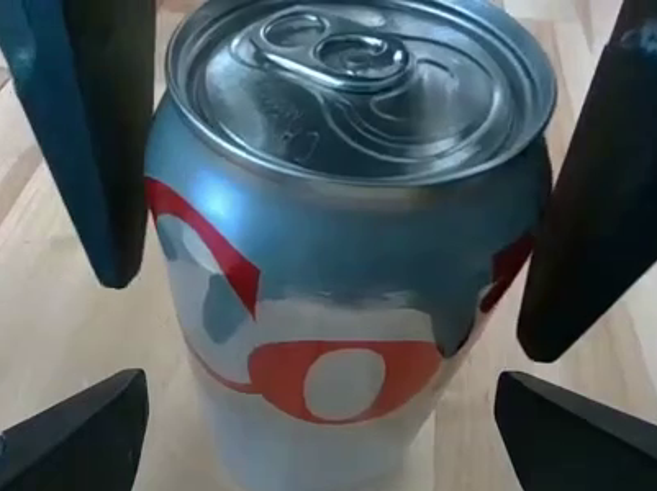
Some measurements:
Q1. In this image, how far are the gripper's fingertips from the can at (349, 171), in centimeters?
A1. 5.9

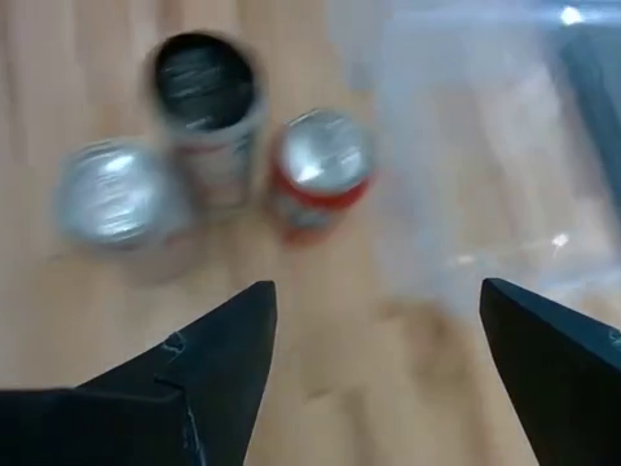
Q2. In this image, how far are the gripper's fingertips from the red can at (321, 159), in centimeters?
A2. 14.6

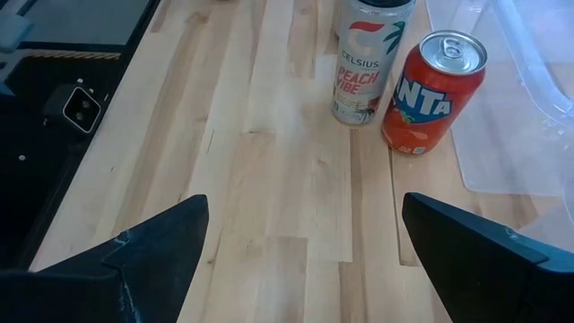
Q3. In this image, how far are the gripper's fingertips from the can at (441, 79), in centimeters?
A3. 18.8

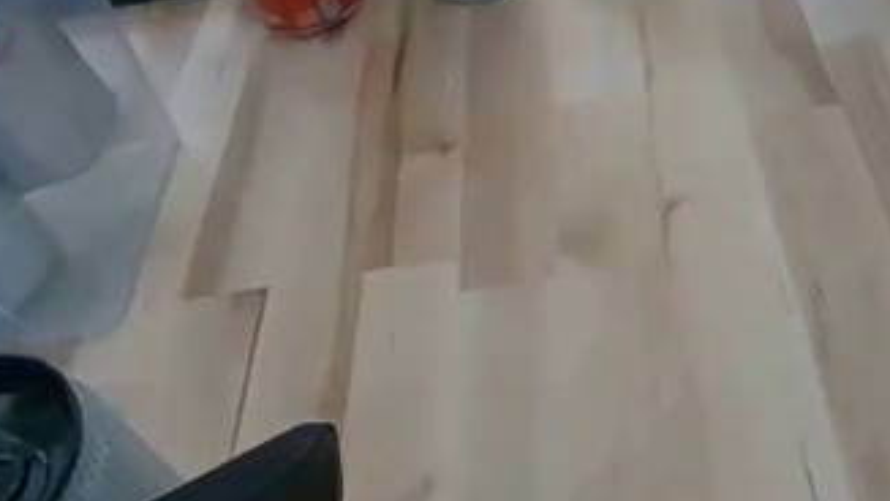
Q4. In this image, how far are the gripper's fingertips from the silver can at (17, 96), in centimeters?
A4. 36.4

